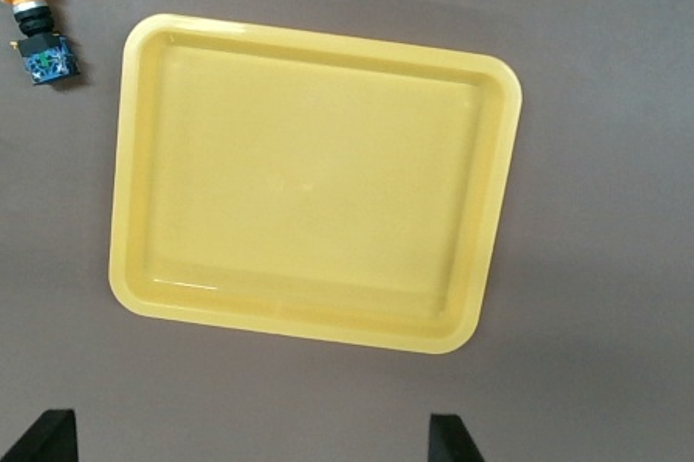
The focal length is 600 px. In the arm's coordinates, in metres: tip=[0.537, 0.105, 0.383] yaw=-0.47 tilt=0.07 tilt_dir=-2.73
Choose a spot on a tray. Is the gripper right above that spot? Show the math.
Tray: at (311, 178)
Spot straight below the gripper: (301, 204)
Offset right in the image ≈ 0.009 m
Offset up in the image ≈ 0.025 m
Image right, in the arm's axes = (cos(yaw), sin(yaw)) = (cos(-0.47), sin(-0.47)) = (0.892, -0.453)
Image up, in the arm's axes = (-sin(yaw), cos(yaw)) = (0.453, 0.892)
Move = offset right × image right + offset up × image up = 0.009 × (0.892, -0.453) + 0.025 × (0.453, 0.892) = (0.019, 0.018) m
New position = tip + move = (0.537, 0.105) + (0.019, 0.018) = (0.556, 0.123) m
Length of the move = √(0.019² + 0.018²) = 0.026 m
Lined up (within 0.02 m)? 0.026 ≥ 0.02, so no
